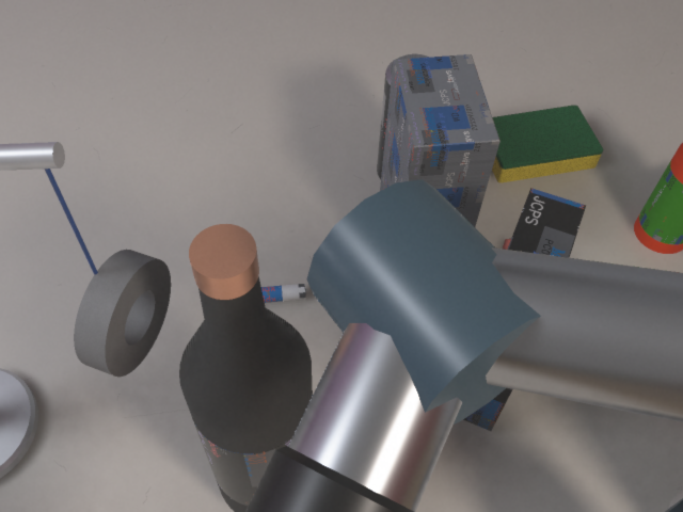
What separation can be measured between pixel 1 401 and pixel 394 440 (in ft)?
1.48

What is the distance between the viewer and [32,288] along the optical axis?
0.65m

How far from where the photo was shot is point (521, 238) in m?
0.47

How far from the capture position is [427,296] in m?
0.24

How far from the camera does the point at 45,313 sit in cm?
63.6

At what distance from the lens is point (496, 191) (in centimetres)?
73.0

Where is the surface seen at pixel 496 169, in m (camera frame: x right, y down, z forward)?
(0.156, -0.088, 0.730)

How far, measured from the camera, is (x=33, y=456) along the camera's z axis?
56.0cm

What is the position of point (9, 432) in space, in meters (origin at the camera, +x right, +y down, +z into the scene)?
(-0.266, 0.141, 0.556)

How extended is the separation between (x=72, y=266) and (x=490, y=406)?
401mm

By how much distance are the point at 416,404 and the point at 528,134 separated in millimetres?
553

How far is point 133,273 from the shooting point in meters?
0.37

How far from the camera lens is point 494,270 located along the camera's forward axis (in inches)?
9.71

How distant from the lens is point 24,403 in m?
0.57

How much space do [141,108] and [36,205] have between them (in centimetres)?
16.5

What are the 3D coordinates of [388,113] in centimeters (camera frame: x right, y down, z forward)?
(4.1, -12.3, 62.1)

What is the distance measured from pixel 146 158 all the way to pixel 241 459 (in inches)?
16.61
